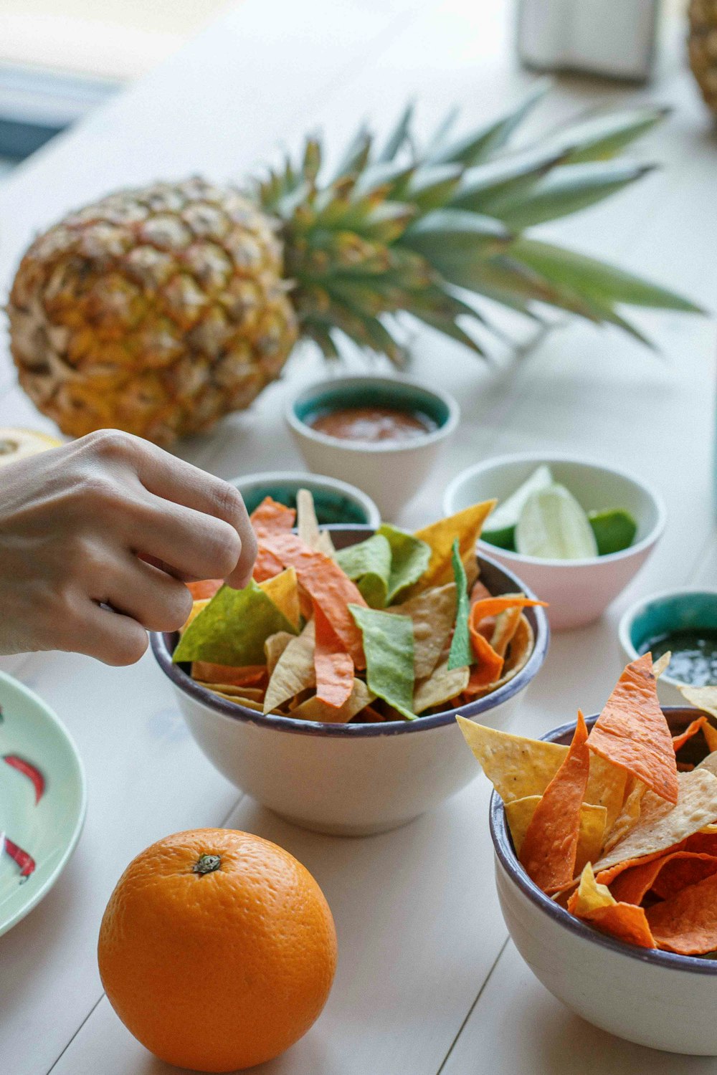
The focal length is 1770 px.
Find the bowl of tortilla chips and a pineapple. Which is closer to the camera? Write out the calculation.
Bowl of tortilla chips: pixel (355, 666), depth ≈ 66.5 cm
Pineapple: pixel (309, 269), depth ≈ 100.0 cm
Compare the depths: 66.5 < 100.0
Closer to the camera: bowl of tortilla chips
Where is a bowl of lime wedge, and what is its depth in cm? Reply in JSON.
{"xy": [563, 528], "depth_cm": 82.0}
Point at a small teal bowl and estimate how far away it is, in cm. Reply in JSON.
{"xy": [377, 457], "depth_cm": 88.9}
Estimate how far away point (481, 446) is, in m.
1.001
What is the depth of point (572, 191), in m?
1.046
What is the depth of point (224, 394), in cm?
95.8
